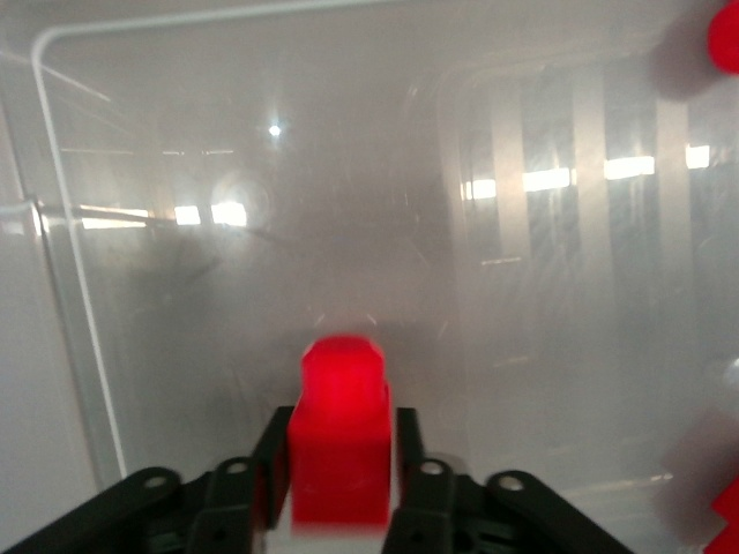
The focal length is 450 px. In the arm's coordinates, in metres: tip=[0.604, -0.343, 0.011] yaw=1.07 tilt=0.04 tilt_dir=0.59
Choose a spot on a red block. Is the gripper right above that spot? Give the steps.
Red block: at (341, 392)
Where the gripper would land: (345, 451)
Offset right in the image ~ 0.000 m
Offset up in the image ~ 0.031 m
Image right, in the arm's axes = (cos(yaw), sin(yaw)) = (cos(1.07), sin(1.07)) = (0.480, 0.877)
Image up, in the arm's axes = (-sin(yaw), cos(yaw)) = (-0.877, 0.480)
Move = offset right * image right + offset up * image up = 0.000 * (0.480, 0.877) + 0.031 * (-0.877, 0.480) = (-0.027, 0.015) m
Target = tip + move = (0.604, -0.343) + (-0.027, 0.015) = (0.577, -0.328) m
Distance to move = sqrt((-0.027)**2 + 0.015**2) = 0.031 m
Lined up (within 0.02 m)? 0.031 >= 0.02, so no
